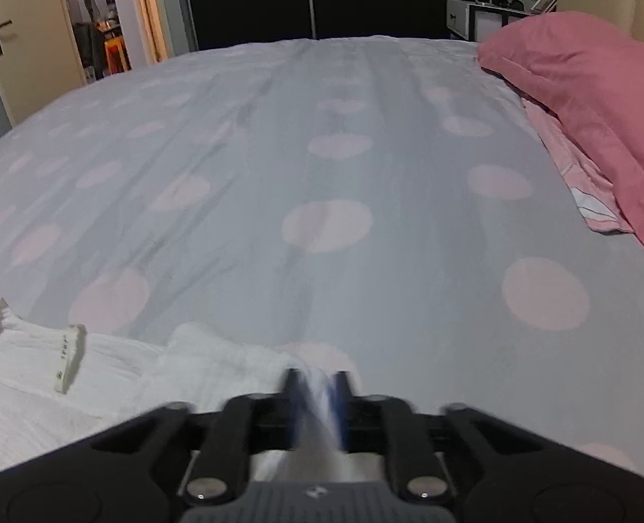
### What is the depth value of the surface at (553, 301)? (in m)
The camera's distance to the surface at (553, 301) comes out to 0.227 metres.

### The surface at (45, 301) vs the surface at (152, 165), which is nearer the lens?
Of the surface at (45, 301) and the surface at (152, 165), the one in front from the camera's view is the surface at (45, 301).

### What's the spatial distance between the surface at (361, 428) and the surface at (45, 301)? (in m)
In the real scene, the surface at (361, 428) and the surface at (45, 301) are separated by 0.316 metres, point to point.

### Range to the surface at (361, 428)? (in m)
The distance from the camera to the surface at (361, 428) is 0.085 metres.

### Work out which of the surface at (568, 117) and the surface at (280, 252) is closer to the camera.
Measured from the camera, the closer of the surface at (568, 117) and the surface at (280, 252) is the surface at (280, 252).

